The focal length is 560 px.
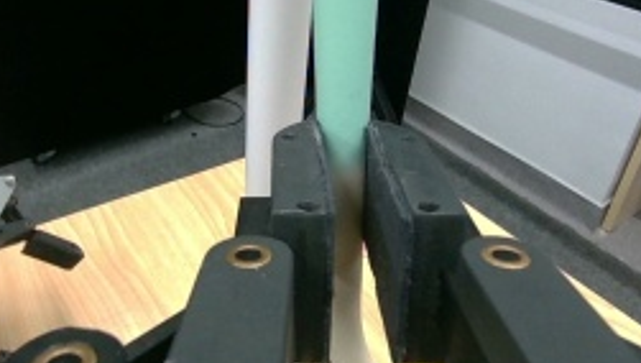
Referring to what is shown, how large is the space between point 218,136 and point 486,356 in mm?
1771

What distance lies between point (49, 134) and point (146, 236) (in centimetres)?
111.7

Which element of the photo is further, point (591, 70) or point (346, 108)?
point (591, 70)

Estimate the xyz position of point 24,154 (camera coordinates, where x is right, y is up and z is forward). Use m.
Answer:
(-0.808, 0.073, 1.472)

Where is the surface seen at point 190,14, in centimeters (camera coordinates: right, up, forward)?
(-37.8, 48.5, 155.8)

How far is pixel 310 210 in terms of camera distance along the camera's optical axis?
0.077 metres

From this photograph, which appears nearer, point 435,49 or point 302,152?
point 302,152

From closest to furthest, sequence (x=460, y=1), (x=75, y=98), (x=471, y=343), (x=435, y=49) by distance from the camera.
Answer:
1. (x=471, y=343)
2. (x=75, y=98)
3. (x=460, y=1)
4. (x=435, y=49)

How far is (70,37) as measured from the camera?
1.366m

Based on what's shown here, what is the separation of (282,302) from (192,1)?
1.609m

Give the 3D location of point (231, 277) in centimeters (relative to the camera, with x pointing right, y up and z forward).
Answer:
(-1.1, -1.1, 6.6)

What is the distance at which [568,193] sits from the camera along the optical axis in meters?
1.542

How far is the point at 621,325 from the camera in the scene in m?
0.498

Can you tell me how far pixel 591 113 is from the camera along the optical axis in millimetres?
1411

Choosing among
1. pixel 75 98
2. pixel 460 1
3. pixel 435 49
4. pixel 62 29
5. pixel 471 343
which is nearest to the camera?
pixel 471 343

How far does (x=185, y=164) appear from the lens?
5.446ft

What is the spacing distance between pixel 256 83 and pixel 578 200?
1.526m

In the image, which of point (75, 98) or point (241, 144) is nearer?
point (75, 98)

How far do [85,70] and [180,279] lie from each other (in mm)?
1141

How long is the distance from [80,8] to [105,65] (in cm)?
17.5

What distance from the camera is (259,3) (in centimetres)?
15.4

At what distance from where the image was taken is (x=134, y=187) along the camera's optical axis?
1550 millimetres

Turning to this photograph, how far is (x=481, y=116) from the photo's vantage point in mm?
1689
